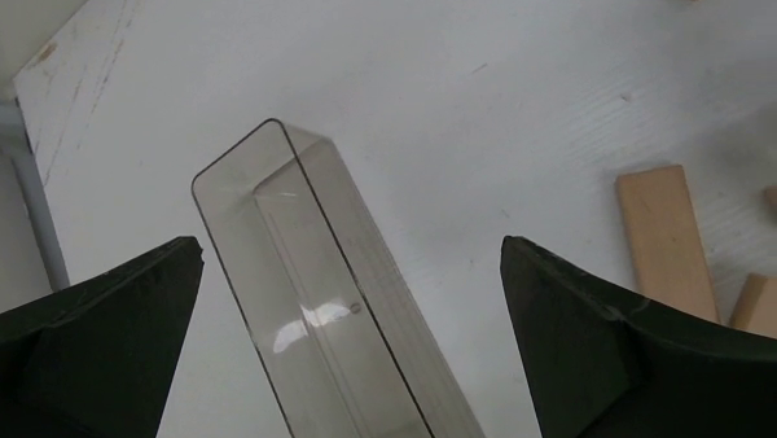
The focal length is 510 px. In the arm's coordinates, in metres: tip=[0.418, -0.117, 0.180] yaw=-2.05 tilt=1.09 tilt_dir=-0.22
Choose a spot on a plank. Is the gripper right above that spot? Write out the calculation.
Plank: at (654, 197)
Where the gripper would land: (482, 253)
Offset right in the image ≈ 0.089 m
Offset up in the image ≈ 0.026 m
Image right, in the arm's axes = (cos(yaw), sin(yaw)) = (cos(-2.05), sin(-2.05)) = (-0.461, -0.887)
Image up, in the arm's axes = (-sin(yaw), cos(yaw)) = (0.887, -0.461)
Move = offset right * image right + offset up * image up = 0.089 * (-0.461, -0.887) + 0.026 * (0.887, -0.461) = (-0.018, -0.091) m
Goal = tip + move = (0.418, -0.117) + (-0.018, -0.091) = (0.400, -0.208) m
Length of the move = sqrt((-0.018)^2 + (-0.091)^2) = 0.093 m
Lined up (within 0.02 m)? 0.093 >= 0.02, so no
